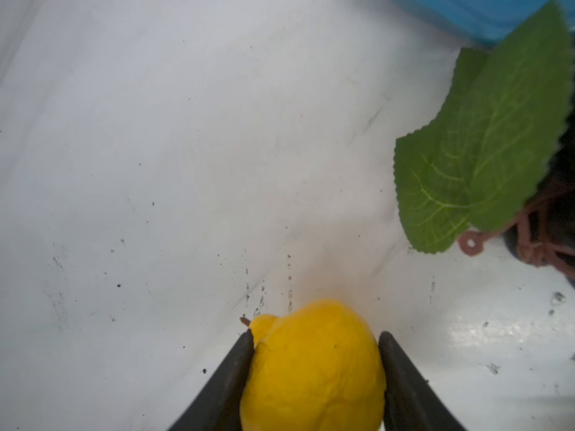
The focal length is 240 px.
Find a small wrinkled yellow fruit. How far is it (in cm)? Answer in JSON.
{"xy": [317, 374], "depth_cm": 6.8}
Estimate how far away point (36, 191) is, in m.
0.201
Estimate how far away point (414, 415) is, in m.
0.063
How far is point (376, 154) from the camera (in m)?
0.115
